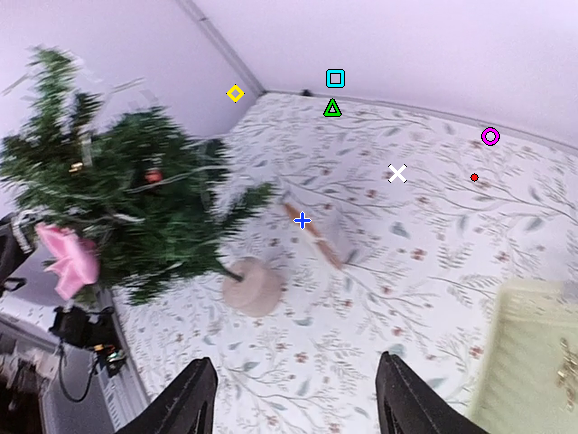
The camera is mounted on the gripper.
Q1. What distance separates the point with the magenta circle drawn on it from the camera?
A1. 38.5 centimeters.

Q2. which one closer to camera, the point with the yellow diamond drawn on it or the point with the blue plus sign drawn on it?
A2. The point with the blue plus sign drawn on it.

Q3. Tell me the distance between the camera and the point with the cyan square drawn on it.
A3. 61.0 centimeters.

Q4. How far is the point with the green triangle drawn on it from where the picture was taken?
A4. 62.3 centimeters.

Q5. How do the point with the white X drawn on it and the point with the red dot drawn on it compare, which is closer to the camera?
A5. The point with the red dot drawn on it.

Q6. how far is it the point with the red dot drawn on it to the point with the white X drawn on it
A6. 11.9 centimeters.

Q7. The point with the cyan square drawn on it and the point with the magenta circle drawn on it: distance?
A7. 35.0 centimeters.

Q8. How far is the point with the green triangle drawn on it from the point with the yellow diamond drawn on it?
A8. 35.7 centimeters.

